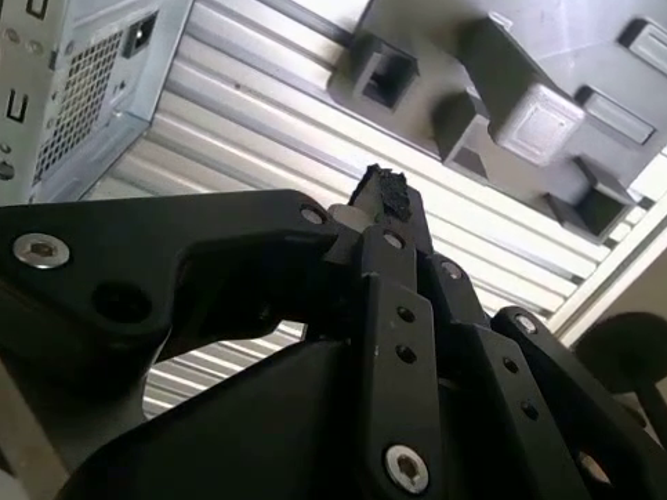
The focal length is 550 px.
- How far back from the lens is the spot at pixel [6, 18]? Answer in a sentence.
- The spot at pixel [6, 18] sits about 168 millimeters away.
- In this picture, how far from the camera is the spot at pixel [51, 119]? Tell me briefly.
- Somewhere near 194 millimeters.
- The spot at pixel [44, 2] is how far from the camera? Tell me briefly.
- Looks like 164 millimeters.
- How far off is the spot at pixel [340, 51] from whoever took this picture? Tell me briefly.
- Somewhere near 332 millimeters.
